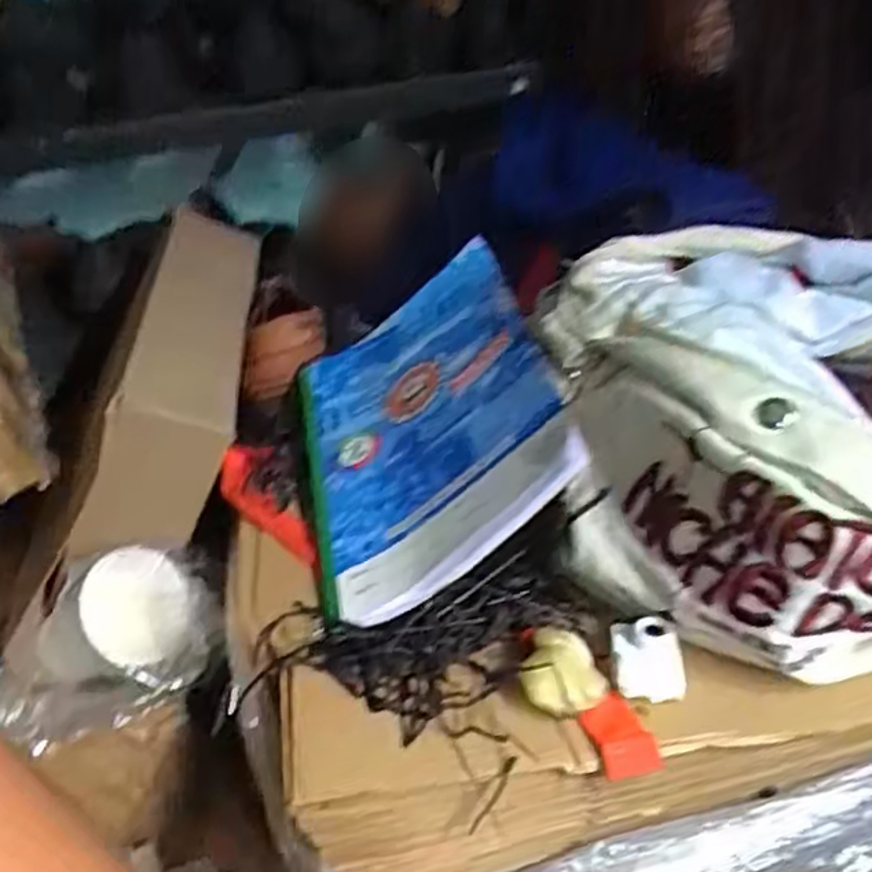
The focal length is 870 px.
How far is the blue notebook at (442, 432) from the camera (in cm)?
52.8
